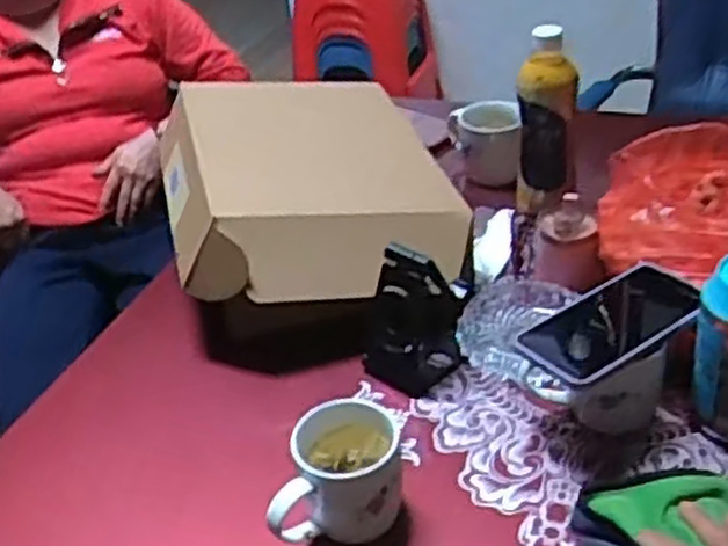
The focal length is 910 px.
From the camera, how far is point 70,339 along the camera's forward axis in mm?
1434

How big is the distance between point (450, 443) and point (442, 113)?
60.8 centimetres

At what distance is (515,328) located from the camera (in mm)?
870

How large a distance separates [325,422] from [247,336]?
0.686ft

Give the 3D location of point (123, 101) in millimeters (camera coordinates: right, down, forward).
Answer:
(-411, -293, 1550)

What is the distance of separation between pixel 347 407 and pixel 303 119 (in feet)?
1.70

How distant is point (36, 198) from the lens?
4.775 feet

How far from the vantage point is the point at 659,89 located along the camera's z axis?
1.70 metres

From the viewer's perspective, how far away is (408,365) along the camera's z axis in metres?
0.85

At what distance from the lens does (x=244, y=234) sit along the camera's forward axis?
2.712 ft

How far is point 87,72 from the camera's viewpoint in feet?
4.92

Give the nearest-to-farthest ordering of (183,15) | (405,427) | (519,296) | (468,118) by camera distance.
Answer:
(405,427) → (519,296) → (468,118) → (183,15)

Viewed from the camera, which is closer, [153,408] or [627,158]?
[153,408]

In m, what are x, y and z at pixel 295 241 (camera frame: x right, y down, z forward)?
(-0.064, -0.029, 0.844)

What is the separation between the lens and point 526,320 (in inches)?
34.33

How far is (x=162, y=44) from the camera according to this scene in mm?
1578

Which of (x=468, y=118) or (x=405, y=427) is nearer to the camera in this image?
(x=405, y=427)

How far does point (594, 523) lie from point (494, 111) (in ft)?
1.94

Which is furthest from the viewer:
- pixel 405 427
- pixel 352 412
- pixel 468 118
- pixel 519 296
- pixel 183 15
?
pixel 183 15

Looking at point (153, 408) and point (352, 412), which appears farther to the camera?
point (153, 408)

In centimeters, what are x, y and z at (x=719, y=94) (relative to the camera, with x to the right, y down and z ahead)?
(59.7, -30.0, 154.8)

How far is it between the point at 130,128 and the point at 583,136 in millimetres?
791

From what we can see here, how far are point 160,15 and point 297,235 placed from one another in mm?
864
